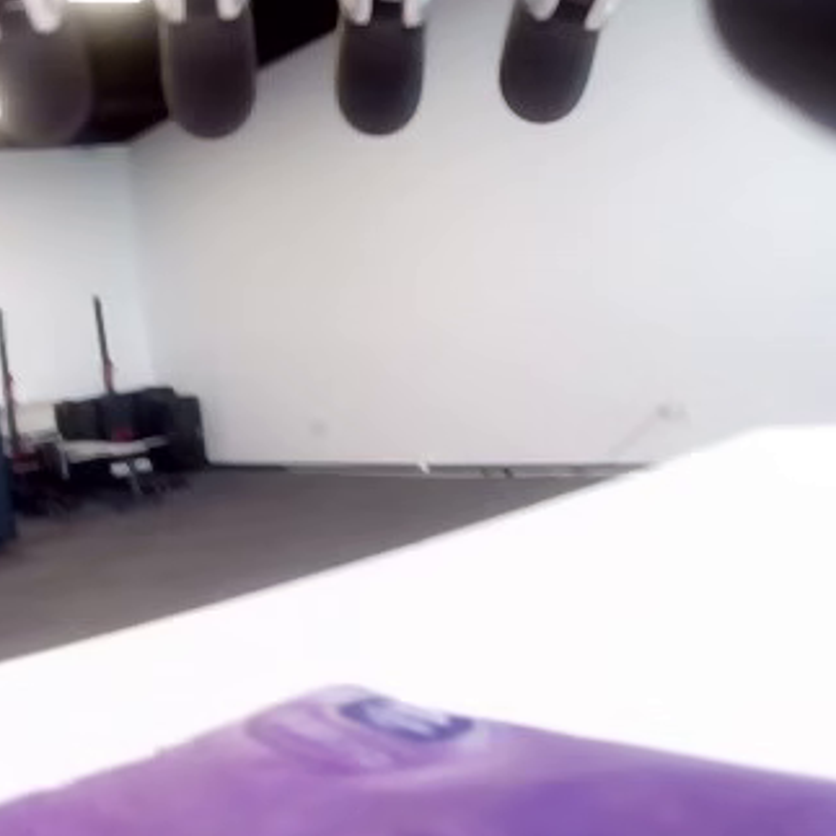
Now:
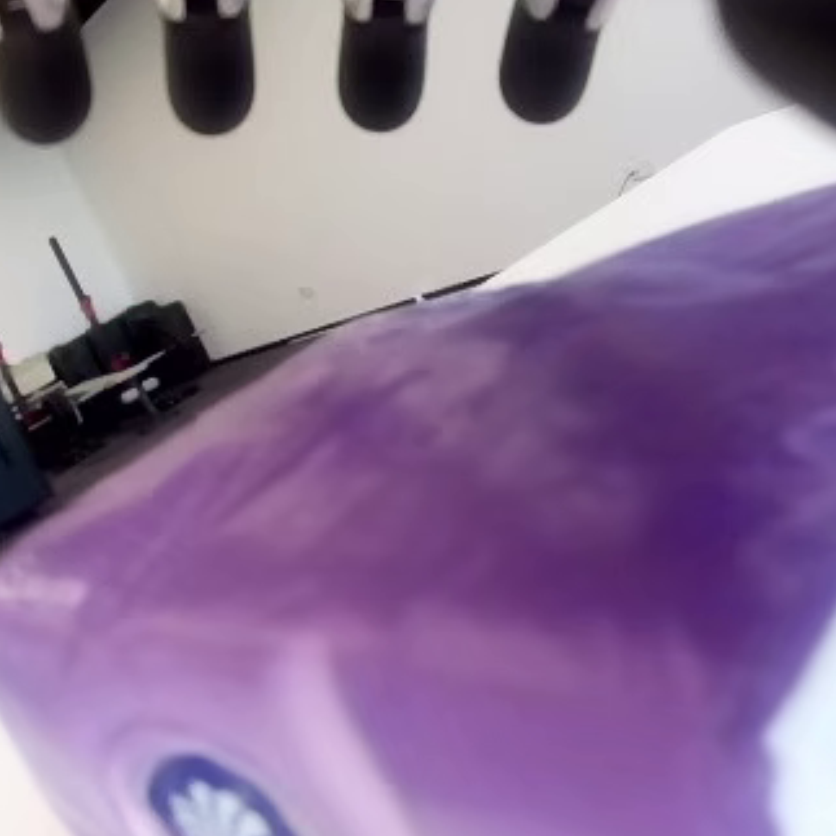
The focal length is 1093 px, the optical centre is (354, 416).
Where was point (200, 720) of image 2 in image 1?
out of view
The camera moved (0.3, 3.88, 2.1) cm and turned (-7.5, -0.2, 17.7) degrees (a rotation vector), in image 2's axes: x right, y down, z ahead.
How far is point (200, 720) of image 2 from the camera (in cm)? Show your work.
In image 1: out of view, so can't triangulate
Estimated depth ≈ 8.0 cm
